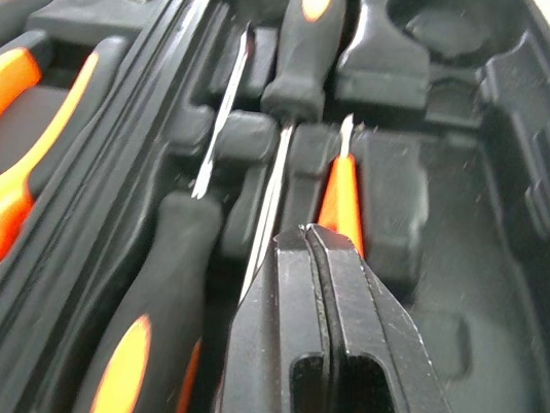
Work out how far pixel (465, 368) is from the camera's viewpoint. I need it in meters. Looks like 0.106 m.
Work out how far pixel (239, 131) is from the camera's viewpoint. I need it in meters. Looks like 0.131 m.
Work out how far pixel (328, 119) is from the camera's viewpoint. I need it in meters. Looks like 0.152 m.
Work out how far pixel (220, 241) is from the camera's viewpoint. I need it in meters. Looks like 0.113 m.
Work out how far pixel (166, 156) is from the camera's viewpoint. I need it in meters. Looks like 0.125 m.
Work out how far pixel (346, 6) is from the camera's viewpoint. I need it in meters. Looks like 0.183 m.
